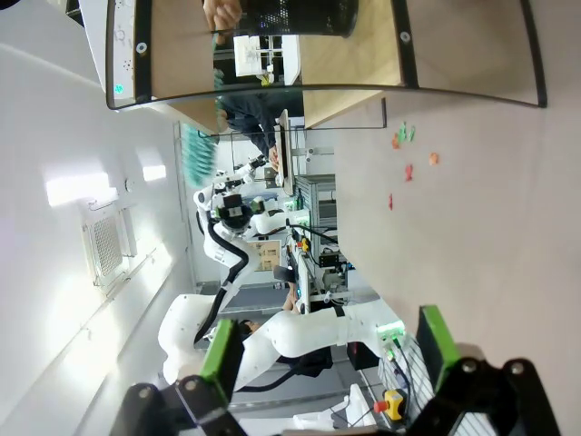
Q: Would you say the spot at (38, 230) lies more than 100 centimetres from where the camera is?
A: yes
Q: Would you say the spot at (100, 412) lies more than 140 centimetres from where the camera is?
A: yes
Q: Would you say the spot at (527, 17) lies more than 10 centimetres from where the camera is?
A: yes
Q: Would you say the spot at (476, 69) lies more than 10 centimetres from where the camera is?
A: yes
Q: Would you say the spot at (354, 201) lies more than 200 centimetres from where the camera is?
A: no
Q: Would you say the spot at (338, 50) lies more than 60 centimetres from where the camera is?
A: no
